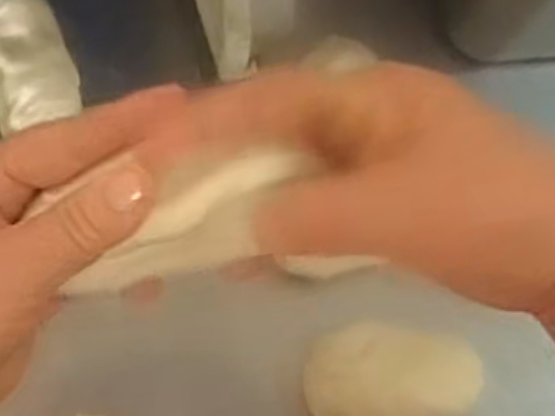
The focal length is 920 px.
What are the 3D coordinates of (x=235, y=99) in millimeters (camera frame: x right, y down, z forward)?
(-14, -33, 294)

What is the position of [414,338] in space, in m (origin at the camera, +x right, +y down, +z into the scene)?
(0.075, 0.075, 0.547)

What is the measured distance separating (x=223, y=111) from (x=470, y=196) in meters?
0.076

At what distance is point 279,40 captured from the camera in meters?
0.773

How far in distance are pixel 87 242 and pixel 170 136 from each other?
0.043 m

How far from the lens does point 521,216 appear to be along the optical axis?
0.272m

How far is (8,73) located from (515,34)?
303mm

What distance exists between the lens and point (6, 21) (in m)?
0.574

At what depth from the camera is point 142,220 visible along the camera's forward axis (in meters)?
0.286

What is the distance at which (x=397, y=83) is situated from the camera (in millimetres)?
289

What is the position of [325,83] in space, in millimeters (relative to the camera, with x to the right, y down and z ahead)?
(13, -37, 291)

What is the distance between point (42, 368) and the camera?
0.785 m

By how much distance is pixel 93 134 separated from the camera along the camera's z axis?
30.4 cm

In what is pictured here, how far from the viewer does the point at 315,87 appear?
0.291 metres

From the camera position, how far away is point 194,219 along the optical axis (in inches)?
11.62
